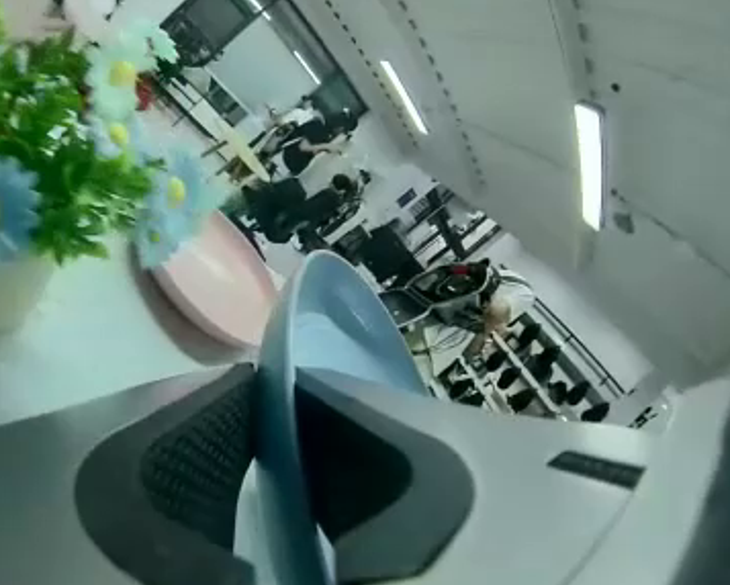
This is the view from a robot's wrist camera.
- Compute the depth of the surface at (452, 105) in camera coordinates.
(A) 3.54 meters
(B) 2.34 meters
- (A)
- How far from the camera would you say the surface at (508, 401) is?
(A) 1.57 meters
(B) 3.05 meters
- (B)
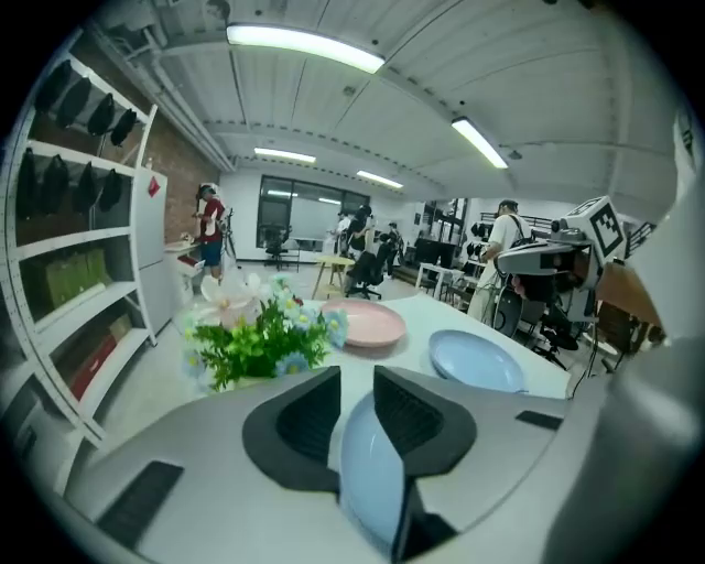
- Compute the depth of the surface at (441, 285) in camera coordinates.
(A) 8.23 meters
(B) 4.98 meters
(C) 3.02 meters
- (C)
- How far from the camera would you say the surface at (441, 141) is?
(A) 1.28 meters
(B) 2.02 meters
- (B)
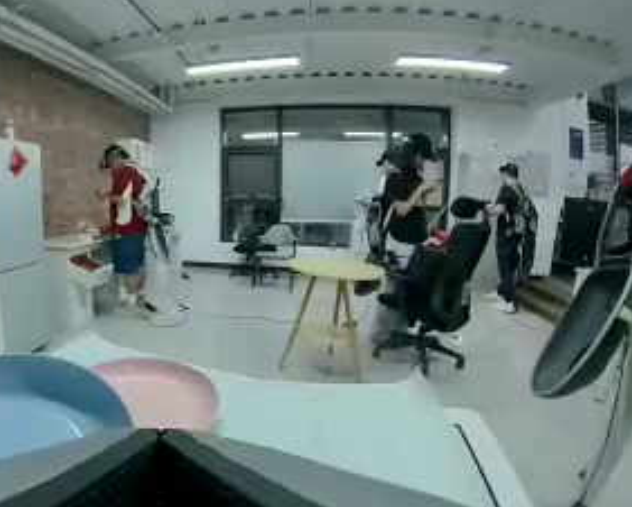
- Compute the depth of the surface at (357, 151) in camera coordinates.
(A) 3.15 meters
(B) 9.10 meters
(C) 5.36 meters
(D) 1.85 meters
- (C)
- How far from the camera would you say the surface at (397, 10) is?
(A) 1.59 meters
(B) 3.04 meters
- (B)
